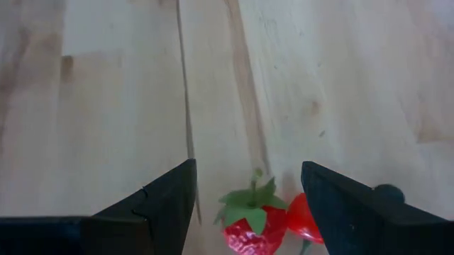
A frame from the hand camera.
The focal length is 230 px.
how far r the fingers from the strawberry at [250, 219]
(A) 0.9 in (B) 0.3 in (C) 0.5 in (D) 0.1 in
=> A
